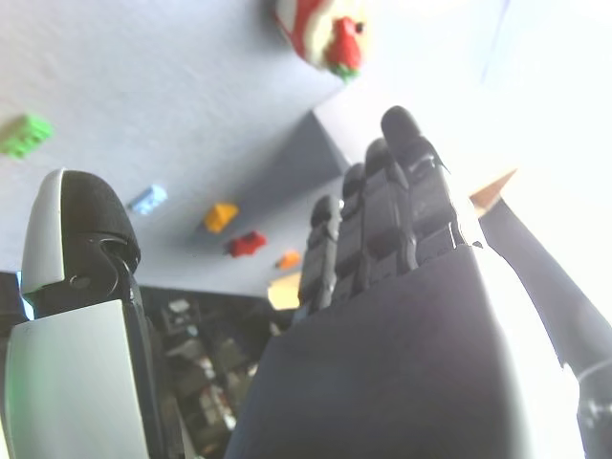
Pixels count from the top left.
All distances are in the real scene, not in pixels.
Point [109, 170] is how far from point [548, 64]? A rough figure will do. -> around 48 centimeters
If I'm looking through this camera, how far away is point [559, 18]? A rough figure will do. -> around 31 centimeters
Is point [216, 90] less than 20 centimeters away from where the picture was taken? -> no
